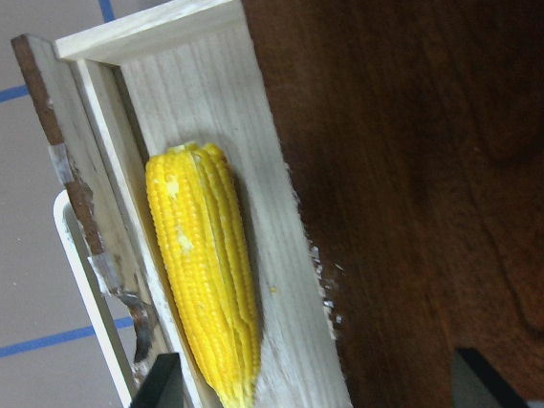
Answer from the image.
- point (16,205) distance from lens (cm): 43
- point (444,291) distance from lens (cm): 21
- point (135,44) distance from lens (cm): 26
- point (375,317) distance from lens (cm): 22
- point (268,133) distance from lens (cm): 29
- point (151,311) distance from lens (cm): 27
